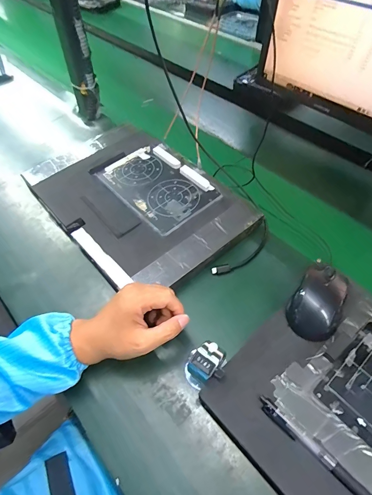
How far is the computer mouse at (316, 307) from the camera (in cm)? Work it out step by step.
Edge pixels: (336, 271), (300, 337)
Actual size ≈ 9.8 cm
Size in the image = √((336 - 300)² + (337 - 271)²) = 75 px
Focal length ≈ 310 px
Distance from the camera = focal length × actual size / size in the image = 310 × 9.8 / 75 = 40.5 cm
